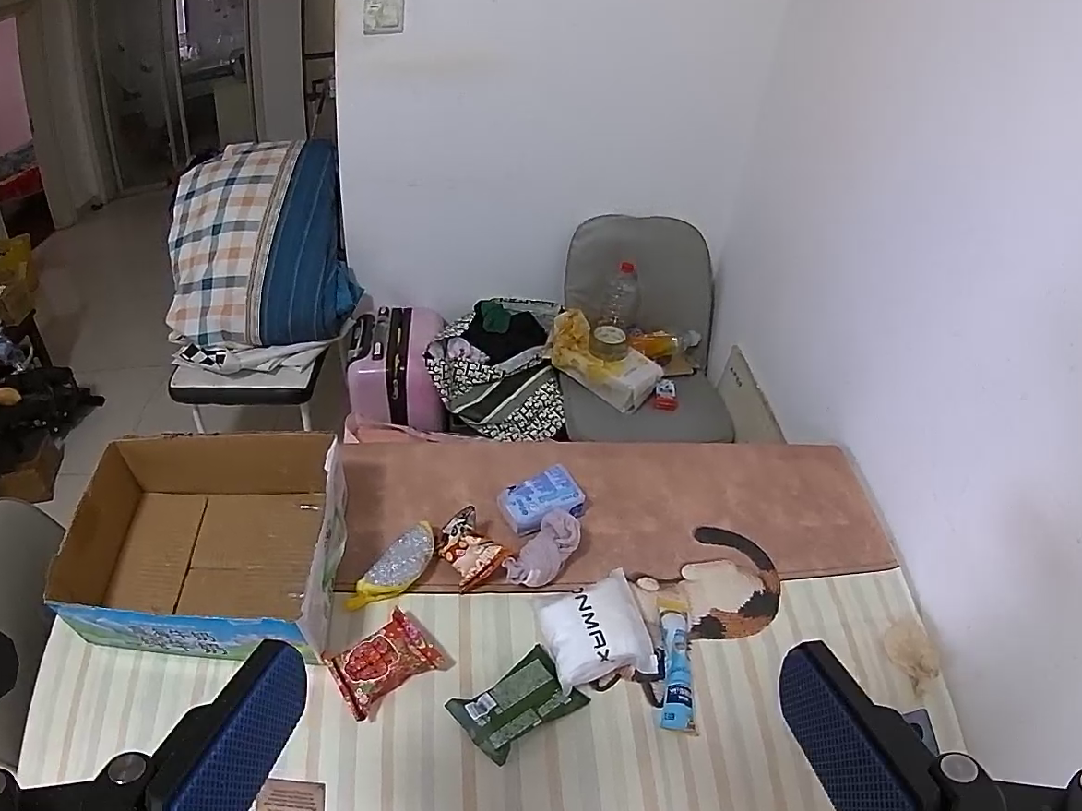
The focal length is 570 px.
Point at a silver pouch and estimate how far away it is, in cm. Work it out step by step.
Pixel: (396, 566)
Edges: (358, 608), (434, 531)
Size in the image = √((434 - 358)² + (608 - 531)²) = 108 px
Physical size ≈ 12.0 cm
Distance from the camera = focal length × physical size / size in the image = 570 × 12.0 / 108 = 63.3 cm
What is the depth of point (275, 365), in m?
1.286
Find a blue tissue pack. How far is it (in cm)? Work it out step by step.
Pixel: (543, 494)
Edges: (505, 519), (578, 485)
Size in the image = √((578 - 505)² + (519 - 485)²) = 81 px
Physical size ≈ 9.9 cm
Distance from the camera = focal length × physical size / size in the image = 570 × 9.9 / 81 = 69.7 cm
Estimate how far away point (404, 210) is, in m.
1.258
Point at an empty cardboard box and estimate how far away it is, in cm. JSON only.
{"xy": [207, 539], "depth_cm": 60.7}
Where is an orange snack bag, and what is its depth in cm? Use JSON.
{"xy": [469, 554], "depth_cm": 62.3}
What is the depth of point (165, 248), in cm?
278.6
